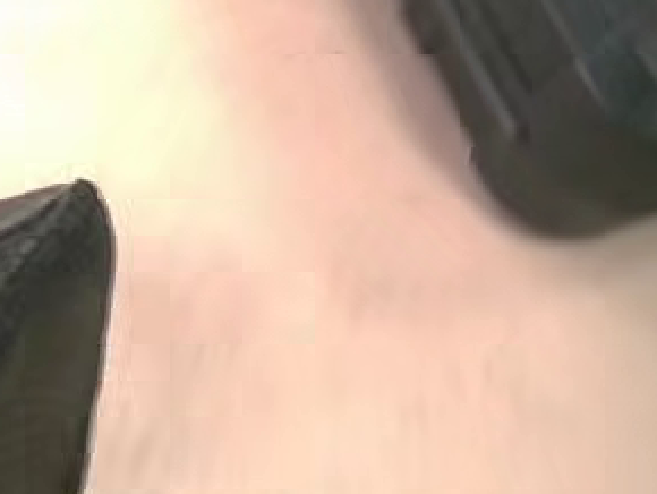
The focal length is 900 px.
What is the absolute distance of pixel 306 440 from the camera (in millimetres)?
190

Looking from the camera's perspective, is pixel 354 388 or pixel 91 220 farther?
pixel 354 388

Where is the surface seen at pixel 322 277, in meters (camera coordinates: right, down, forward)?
(-0.001, 0.007, 0.207)

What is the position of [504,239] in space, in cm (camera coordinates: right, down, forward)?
(4.5, -0.2, 23.0)

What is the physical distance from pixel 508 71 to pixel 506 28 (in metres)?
0.01

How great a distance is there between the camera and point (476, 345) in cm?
21.5

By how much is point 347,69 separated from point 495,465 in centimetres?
10.4

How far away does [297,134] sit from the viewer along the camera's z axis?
0.22m

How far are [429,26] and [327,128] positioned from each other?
0.130ft

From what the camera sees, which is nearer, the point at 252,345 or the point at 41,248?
the point at 41,248

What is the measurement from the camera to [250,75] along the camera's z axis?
0.718ft

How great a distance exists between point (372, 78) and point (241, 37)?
0.04 m

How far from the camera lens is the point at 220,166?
20.7 cm

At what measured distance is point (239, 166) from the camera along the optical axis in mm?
209

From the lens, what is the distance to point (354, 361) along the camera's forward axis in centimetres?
20.2

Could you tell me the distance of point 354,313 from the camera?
207 millimetres

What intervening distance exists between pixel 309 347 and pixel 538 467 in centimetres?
5.9

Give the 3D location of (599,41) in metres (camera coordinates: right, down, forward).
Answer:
(0.061, -0.046, 0.197)

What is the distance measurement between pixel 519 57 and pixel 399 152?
3.9 centimetres

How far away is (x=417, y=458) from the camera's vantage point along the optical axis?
0.20 m

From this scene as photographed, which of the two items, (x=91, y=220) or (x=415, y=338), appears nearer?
(x=91, y=220)
